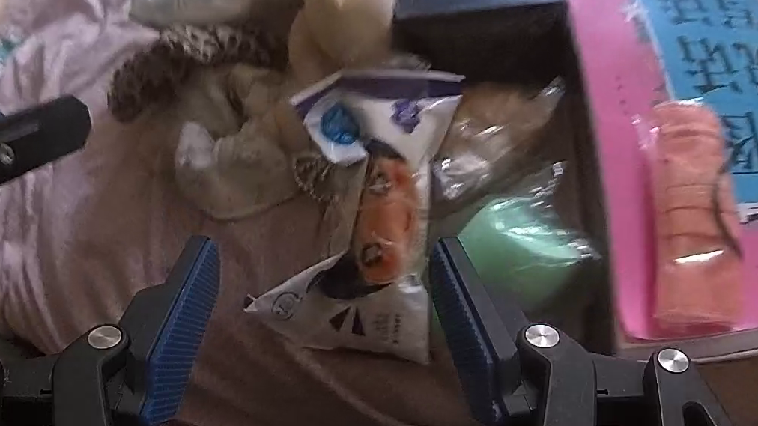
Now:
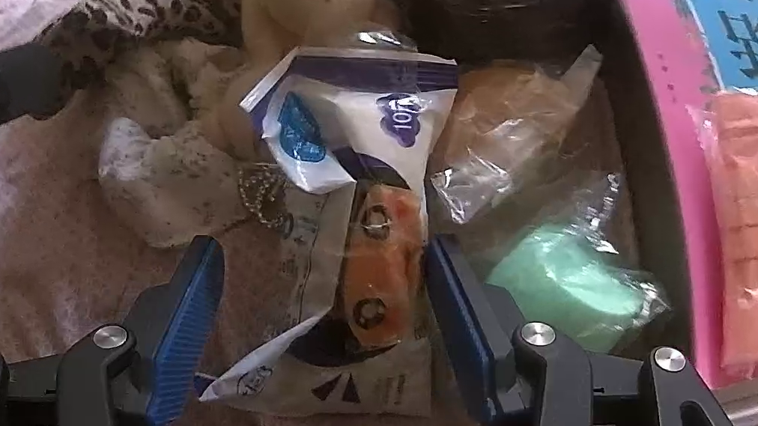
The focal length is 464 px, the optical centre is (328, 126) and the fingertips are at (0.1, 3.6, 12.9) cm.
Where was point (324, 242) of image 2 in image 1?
[347, 202]
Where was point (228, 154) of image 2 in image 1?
[279, 149]
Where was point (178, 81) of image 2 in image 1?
[233, 95]
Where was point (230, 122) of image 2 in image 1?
[283, 123]
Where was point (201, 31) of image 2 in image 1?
[250, 58]
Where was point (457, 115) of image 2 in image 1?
[456, 119]
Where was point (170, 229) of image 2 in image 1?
[231, 204]
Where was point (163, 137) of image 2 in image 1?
[227, 136]
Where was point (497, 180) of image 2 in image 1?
[481, 169]
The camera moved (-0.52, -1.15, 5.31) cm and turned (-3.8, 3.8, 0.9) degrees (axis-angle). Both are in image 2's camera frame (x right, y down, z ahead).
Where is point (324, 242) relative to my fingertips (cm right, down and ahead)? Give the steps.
Match in image 1: (347, 202)
Lens distortion: small
With the camera's turn undone = (347, 202) rotated by (3.8, -3.8, -0.9) degrees = (317, 171)
Shift in y = 171 - 242 = -71 px
Pixels from centre = 171 - 126 = 45 px
Depth = (focal length * move down - pixels from centre * move ahead) / shift = (464 * (-1.15) - 45 * 5.31) / (-71) = (-533.6 - 238.95) / (-71) = -772.55 / (-71) = 10.9 cm
Right of the camera = (x - centre x) * depth / focal length = (324 - 328) * 10.9 / 464 = -0.1 cm
Down from the camera = (y - centre y) * depth / focal length = (242 - 126) * 10.9 / 464 = 2.7 cm
Offset = (right, down, depth) - fingertips = (-0.1, 2.7, 10.9) - (0.1, 3.6, 12.9) = (-0.2, -0.9, -2.0) cm
Between the fingers? maybe
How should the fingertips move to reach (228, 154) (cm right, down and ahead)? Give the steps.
Match in image 1: (279, 149)
Lens distortion: small
With the camera's turn undone = (279, 149) rotated by (3.8, -3.8, -0.9) degrees = (248, 119)
Shift in y = 119 - 154 = -35 px
Pixels from centre = 119 - 126 = -7 px
Depth = (focal length * move down - pixels from centre * move ahead) / shift = (464 * (-1.15) - (-7) * 5.31) / (-35) = (-533.6 - (-37.17)) / (-35) = -496.43 / (-35) = 14.2 cm
Right of the camera = (x - centre x) * depth / focal length = (228 - 328) * 14.2 / 464 = -3.1 cm
Down from the camera = (y - centre y) * depth / focal length = (154 - 126) * 14.2 / 464 = 0.9 cm
Offset = (right, down, depth) - fingertips = (-3.1, 0.9, 14.2) - (0.1, 3.6, 12.9) = (-3.2, -2.7, 1.3) cm
Between the fingers? no
